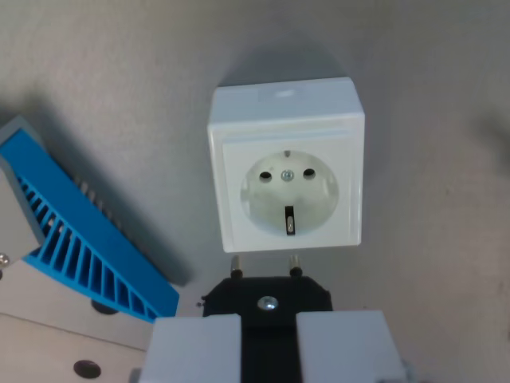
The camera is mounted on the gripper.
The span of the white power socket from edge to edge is 6.0 cm.
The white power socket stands 5.1 cm high.
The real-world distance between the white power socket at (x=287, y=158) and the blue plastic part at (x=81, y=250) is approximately 11.0 cm.
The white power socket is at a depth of 20.6 cm.
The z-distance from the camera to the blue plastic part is 23.5 cm.
